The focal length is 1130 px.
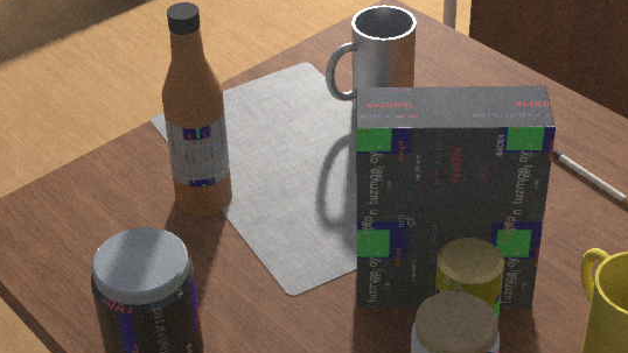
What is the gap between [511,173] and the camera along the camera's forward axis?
95.4cm

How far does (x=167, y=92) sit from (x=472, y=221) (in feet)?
1.036

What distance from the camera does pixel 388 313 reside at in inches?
41.72

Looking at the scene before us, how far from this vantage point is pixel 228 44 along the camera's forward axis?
9.034ft

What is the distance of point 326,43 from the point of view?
1.405 m

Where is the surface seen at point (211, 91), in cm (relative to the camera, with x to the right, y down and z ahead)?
(-9.8, -8.2, 108.1)

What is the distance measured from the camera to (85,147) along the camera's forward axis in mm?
2460

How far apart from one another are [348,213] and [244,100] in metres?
0.230

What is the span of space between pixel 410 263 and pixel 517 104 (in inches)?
7.05

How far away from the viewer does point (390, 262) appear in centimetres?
102.5

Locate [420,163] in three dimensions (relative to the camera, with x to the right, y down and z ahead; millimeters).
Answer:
(89, -11, 949)

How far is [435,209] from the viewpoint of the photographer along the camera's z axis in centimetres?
98.2

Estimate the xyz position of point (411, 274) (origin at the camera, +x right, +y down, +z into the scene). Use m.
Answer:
(0.088, 0.088, 1.034)

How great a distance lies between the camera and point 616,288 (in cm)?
100.9

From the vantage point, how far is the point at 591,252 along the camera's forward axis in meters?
1.010
